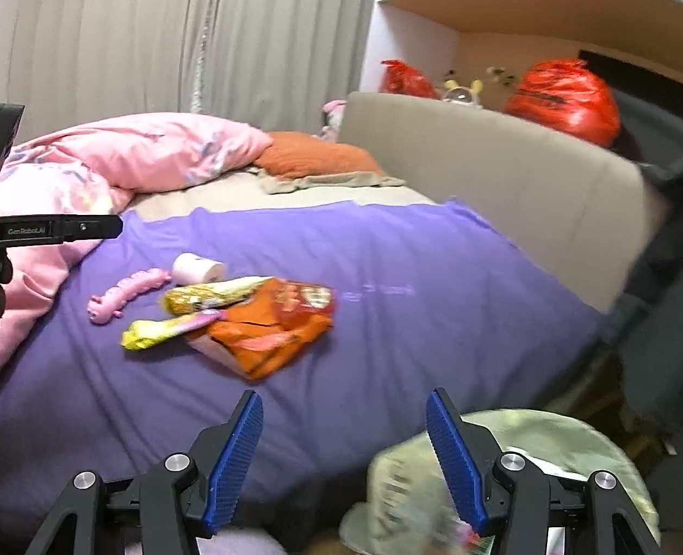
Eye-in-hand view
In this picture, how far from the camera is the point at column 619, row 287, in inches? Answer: 20.7in.
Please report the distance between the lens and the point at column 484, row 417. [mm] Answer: 242mm.
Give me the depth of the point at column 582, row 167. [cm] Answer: 59.6cm.
